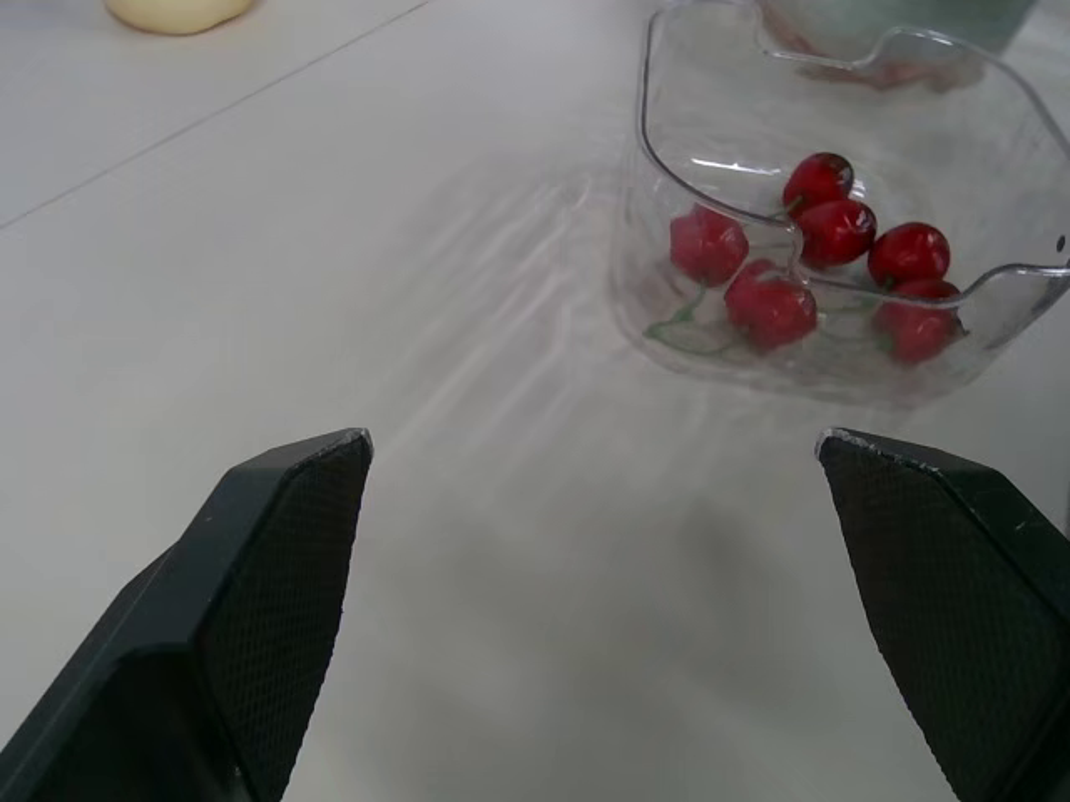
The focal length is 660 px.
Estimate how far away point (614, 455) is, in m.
0.214
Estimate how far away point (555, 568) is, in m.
0.184
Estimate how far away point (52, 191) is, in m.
0.262
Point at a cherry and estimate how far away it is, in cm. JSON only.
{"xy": [912, 251], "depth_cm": 26.0}
